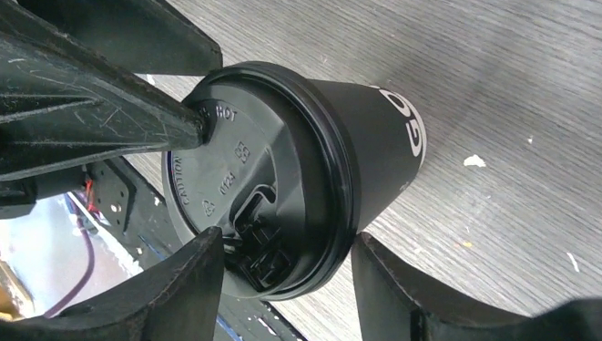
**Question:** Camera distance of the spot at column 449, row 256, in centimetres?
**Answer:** Estimated at 22.2 centimetres.

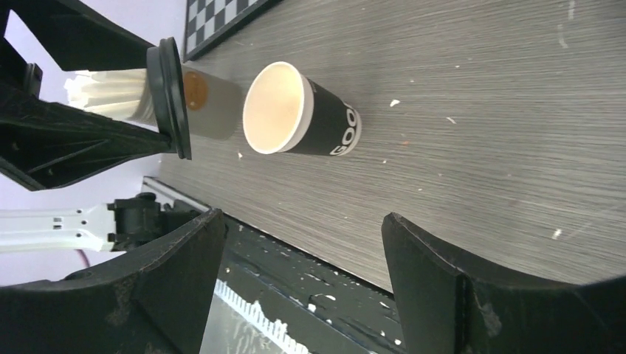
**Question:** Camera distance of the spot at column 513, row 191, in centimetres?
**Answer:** Estimated at 25.5 centimetres.

